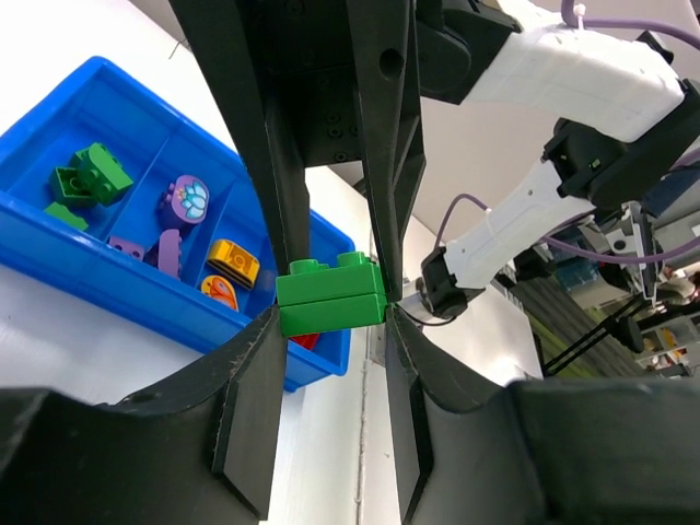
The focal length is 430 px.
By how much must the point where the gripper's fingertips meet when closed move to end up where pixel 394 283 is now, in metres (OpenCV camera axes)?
(0.022, -0.011, 0.010)

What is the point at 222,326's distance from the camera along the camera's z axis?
0.387m

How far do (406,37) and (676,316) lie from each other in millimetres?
5014

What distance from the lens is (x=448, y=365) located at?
3.57 inches

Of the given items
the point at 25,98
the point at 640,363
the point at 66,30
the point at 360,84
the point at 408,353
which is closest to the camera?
the point at 408,353

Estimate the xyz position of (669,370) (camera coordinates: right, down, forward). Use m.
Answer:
(2.608, 0.886, 3.504)

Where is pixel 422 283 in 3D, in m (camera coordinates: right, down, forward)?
(0.102, 0.031, 0.637)

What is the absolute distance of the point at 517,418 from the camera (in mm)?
38

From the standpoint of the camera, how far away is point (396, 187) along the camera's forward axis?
0.619ft

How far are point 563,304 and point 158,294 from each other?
4575mm

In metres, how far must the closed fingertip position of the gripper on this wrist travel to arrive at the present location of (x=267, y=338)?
0.039

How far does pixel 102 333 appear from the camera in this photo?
369 mm

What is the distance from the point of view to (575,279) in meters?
4.268

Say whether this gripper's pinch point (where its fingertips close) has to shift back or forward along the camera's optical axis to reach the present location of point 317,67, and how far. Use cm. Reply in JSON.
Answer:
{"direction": "forward", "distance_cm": 2.1}

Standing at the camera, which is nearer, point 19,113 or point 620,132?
point 620,132

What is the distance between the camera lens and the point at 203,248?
0.428 m

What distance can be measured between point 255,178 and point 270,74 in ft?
0.138

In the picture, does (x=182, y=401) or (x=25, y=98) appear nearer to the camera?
(x=182, y=401)

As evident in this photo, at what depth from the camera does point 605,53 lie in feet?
0.966

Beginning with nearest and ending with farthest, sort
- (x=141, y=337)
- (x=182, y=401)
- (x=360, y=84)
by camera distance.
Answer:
(x=182, y=401) < (x=360, y=84) < (x=141, y=337)

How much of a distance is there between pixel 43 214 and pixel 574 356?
11.942 feet

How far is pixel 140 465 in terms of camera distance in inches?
2.05

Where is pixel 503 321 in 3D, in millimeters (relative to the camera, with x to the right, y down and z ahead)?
(362, 140, 1035)

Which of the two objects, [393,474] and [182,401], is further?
[393,474]

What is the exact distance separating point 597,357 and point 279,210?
463.2 cm

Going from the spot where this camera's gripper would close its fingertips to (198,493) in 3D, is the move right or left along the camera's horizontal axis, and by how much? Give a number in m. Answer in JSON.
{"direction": "left", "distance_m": 0.017}

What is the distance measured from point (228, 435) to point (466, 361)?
0.782 metres
